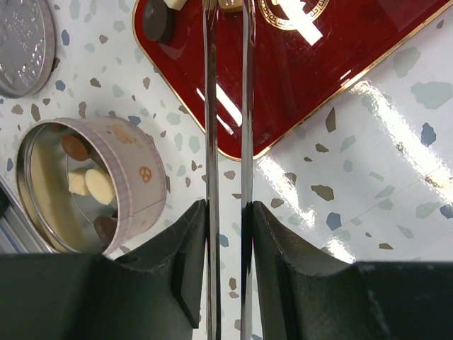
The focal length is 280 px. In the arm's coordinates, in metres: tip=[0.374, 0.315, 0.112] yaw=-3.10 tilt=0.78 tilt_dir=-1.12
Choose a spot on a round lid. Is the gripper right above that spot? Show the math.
Round lid: at (27, 35)
Going straight down, the gripper lands at: (272, 176)
Gap right in the picture ≈ -0.285 m
Gap up in the picture ≈ 0.145 m
Picture right, in the arm's axes = (cos(yaw), sin(yaw)) = (cos(-3.10), sin(-3.10)) = (-0.999, -0.042)
Picture up, in the arm's axes = (-sin(yaw), cos(yaw)) = (0.042, -0.999)
Move = gap right · picture right + gap up · picture up = -0.285 · (-0.999, -0.042) + 0.145 · (0.042, -0.999) = (0.291, -0.133) m
Goal = tip + move = (0.374, 0.315) + (0.291, -0.133) = (0.665, 0.182) m
Distance to move = √(0.291² + (-0.133)²) = 0.320 m
Lined up (within 0.02 m)? 0.320 ≥ 0.02, so no
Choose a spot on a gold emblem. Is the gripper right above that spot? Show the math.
Gold emblem: at (282, 24)
Going straight down, the gripper lands at: (272, 176)
Gap right in the picture ≈ 0.007 m
Gap up in the picture ≈ 0.119 m
Picture right, in the arm's axes = (cos(yaw), sin(yaw)) = (cos(-3.10), sin(-3.10)) = (-0.999, -0.042)
Picture up, in the arm's axes = (-sin(yaw), cos(yaw)) = (0.042, -0.999)
Move = gap right · picture right + gap up · picture up = 0.007 · (-0.999, -0.042) + 0.119 · (0.042, -0.999) = (-0.002, -0.119) m
Goal = tip + move = (0.374, 0.315) + (-0.002, -0.119) = (0.372, 0.196) m
Distance to move = √((-0.002)² + (-0.119)²) = 0.119 m
Lined up (within 0.02 m)? 0.119 ≥ 0.02, so no
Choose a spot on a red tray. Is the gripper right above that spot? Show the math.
Red tray: at (299, 76)
Going straight down, the gripper lands at: (272, 176)
Gap right in the picture ≈ 0.021 m
Gap up in the picture ≈ 0.080 m
Picture right, in the arm's axes = (cos(yaw), sin(yaw)) = (cos(-3.10), sin(-3.10)) = (-0.999, -0.042)
Picture up, in the arm's axes = (-sin(yaw), cos(yaw)) = (0.042, -0.999)
Move = gap right · picture right + gap up · picture up = 0.021 · (-0.999, -0.042) + 0.080 · (0.042, -0.999) = (-0.018, -0.081) m
Goal = tip + move = (0.374, 0.315) + (-0.018, -0.081) = (0.356, 0.234) m
Distance to move = √((-0.018)² + (-0.081)²) = 0.083 m
Lined up (within 0.02 m)? 0.083 ≥ 0.02, so no
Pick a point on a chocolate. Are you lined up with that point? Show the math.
Chocolate: at (158, 21)
Going straight down, the gripper lands at: (272, 176)
Gap right in the picture ≈ -0.092 m
Gap up in the picture ≈ 0.128 m
Picture right, in the arm's axes = (cos(yaw), sin(yaw)) = (cos(-3.10), sin(-3.10)) = (-0.999, -0.042)
Picture up, in the arm's axes = (-sin(yaw), cos(yaw)) = (0.042, -0.999)
Move = gap right · picture right + gap up · picture up = -0.092 · (-0.999, -0.042) + 0.128 · (0.042, -0.999) = (0.097, -0.124) m
Goal = tip + move = (0.374, 0.315) + (0.097, -0.124) = (0.471, 0.191) m
Distance to move = √(0.097² + (-0.124)²) = 0.157 m
Lined up (within 0.02 m)? 0.157 ≥ 0.02, so no
